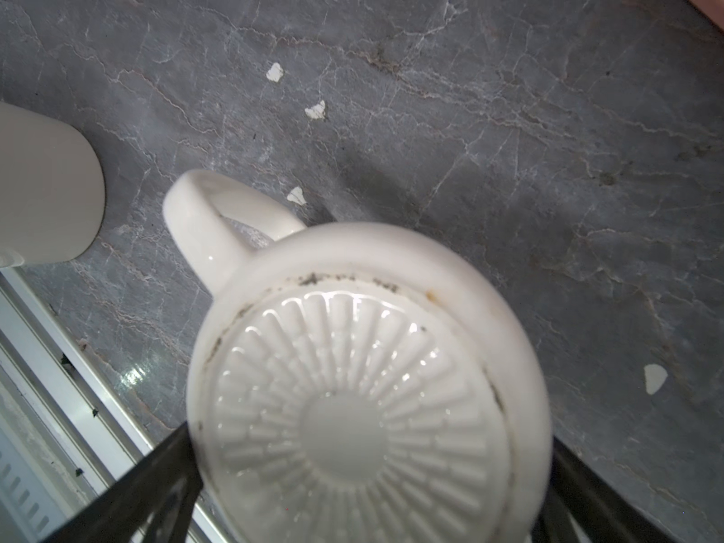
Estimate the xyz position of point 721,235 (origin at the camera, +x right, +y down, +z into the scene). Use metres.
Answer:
(0.145, -0.013, 0.124)

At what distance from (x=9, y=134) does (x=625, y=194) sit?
28.1 cm

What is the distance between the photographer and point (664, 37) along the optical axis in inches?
4.76

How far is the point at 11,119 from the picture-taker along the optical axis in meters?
0.15

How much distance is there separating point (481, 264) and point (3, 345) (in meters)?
0.31

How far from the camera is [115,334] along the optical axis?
19.1cm

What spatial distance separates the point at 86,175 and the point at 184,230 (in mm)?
142

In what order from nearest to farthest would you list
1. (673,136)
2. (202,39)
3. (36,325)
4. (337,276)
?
1. (337,276)
2. (673,136)
3. (202,39)
4. (36,325)

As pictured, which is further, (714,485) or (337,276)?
(714,485)

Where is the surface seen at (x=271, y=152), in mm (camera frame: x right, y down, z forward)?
(-48, -59, 159)

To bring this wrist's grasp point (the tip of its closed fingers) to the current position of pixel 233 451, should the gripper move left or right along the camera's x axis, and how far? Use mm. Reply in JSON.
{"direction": "left", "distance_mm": 29}

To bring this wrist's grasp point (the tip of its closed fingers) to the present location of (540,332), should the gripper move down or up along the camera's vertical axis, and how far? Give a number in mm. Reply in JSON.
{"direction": "up", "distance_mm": 22}

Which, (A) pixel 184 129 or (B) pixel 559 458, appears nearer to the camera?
(B) pixel 559 458

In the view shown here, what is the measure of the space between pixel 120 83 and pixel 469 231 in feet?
0.69

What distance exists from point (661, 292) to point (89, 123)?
1.012 feet

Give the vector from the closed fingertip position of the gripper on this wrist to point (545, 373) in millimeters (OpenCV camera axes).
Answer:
(86, -4, 47)

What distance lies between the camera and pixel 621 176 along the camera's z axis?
129mm

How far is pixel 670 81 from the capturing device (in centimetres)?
12.2

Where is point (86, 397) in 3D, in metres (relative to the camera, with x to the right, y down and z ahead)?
(-0.180, 0.077, 0.200)

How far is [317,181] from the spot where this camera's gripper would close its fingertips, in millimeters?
110

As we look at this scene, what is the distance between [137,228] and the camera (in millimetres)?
180

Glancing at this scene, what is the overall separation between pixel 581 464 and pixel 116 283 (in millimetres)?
237

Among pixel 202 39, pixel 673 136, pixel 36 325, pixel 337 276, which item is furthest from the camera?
pixel 36 325

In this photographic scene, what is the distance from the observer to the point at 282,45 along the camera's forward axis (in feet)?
0.50

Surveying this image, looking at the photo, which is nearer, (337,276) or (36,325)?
(337,276)

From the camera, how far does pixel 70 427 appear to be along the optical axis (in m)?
0.20

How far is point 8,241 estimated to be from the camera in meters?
0.15
